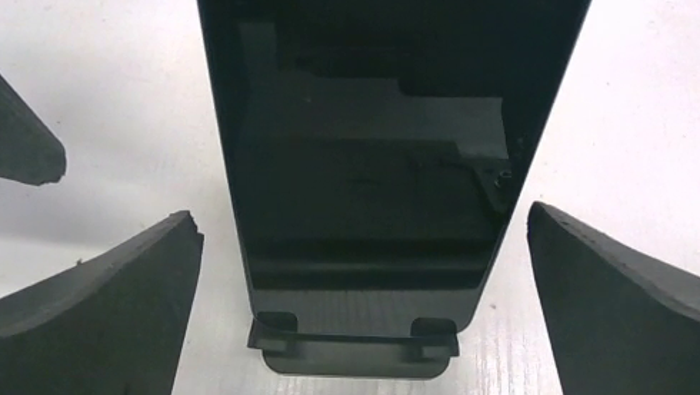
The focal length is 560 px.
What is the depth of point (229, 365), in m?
0.21
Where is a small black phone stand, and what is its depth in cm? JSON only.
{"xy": [355, 345], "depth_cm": 19.2}
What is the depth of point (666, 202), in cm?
24.2
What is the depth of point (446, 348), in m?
0.18
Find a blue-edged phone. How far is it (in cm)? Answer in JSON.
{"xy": [390, 92], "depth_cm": 11.5}
